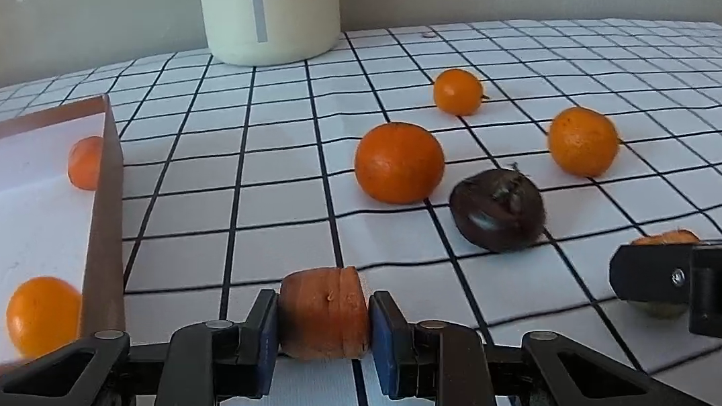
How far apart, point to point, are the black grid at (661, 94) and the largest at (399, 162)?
Roughly 27.2 centimeters.
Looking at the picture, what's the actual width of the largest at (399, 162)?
Somewhere near 4.2 centimeters.
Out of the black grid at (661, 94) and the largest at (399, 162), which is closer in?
I'd say the largest.
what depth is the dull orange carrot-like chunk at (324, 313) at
It's 13.7 centimeters away.
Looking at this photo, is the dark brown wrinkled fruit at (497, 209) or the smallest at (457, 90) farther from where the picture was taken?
My answer is the smallest.
